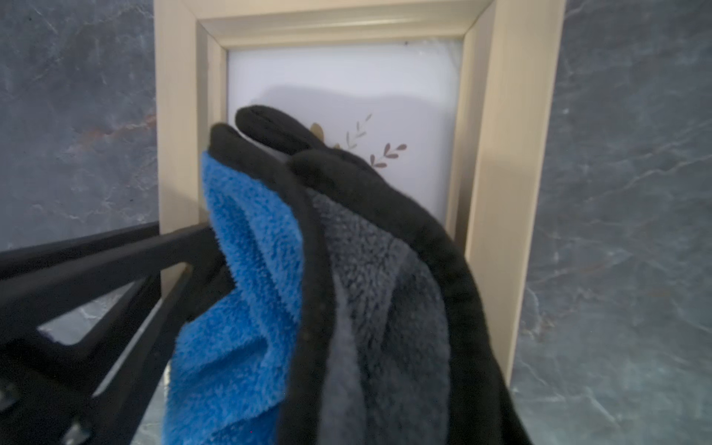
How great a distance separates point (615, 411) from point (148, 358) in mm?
171

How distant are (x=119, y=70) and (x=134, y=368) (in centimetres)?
14.2

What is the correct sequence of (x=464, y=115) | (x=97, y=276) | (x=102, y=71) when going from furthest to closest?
(x=102, y=71)
(x=464, y=115)
(x=97, y=276)

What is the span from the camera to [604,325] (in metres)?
0.094

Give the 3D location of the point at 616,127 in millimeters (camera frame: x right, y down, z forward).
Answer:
(91, -30, 87)

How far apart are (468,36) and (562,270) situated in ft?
0.289

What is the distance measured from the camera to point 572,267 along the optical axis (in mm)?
94

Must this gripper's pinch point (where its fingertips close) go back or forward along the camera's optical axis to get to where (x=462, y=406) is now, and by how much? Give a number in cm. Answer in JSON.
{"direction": "back", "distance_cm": 3.9}

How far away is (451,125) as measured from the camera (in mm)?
96

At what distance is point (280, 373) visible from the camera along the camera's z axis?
7.4 cm

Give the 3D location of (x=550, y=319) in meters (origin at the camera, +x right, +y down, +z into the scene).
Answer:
(0.076, 0.037, 0.098)

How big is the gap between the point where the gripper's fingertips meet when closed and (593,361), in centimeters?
8.6

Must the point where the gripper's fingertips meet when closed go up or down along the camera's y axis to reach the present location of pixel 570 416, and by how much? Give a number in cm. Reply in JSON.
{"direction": "down", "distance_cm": 2.2}

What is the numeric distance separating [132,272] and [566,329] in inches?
6.11

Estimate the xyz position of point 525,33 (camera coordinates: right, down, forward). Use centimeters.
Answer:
(5.2, -5.3, 7.6)

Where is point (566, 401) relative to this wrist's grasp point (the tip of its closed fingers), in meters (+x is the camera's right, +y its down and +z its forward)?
(0.079, 0.017, 0.005)

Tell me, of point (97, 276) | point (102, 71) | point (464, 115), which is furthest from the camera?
point (102, 71)

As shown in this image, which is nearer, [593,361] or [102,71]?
[593,361]

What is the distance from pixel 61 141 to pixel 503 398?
0.248 metres

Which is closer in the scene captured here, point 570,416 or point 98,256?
point 98,256

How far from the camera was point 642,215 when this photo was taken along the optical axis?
88 millimetres

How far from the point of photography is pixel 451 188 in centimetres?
9.7

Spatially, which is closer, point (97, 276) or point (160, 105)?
point (97, 276)

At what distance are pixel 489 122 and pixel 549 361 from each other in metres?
0.090

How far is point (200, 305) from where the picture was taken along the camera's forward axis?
95 mm

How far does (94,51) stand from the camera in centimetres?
13.7

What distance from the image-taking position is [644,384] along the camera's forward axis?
0.092m
